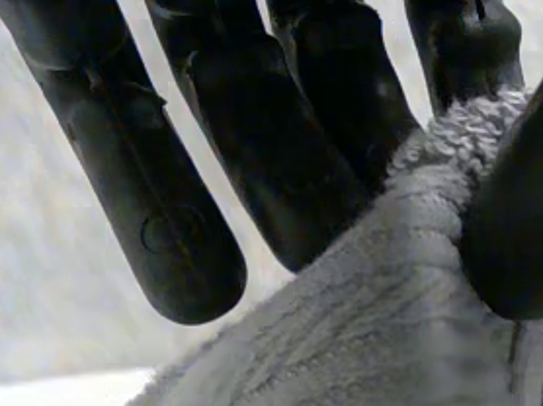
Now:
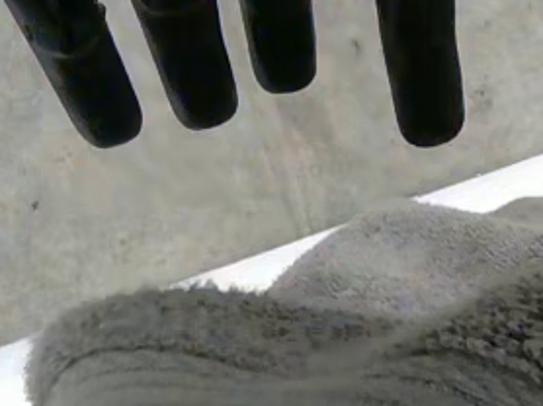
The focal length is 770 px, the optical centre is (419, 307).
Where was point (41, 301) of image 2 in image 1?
out of view
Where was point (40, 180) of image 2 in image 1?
out of view
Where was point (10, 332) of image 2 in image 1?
out of view
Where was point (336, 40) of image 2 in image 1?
hidden
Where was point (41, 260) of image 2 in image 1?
out of view
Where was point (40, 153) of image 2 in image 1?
out of view
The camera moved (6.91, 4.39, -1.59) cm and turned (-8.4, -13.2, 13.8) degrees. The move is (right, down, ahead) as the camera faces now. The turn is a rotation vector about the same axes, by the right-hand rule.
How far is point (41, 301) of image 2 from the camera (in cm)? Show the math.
Same point in image 1: out of view, so can't triangulate
Depth ~ 63.1 cm
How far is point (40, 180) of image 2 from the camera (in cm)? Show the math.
Same point in image 1: out of view, so can't triangulate
Depth ~ 61.6 cm
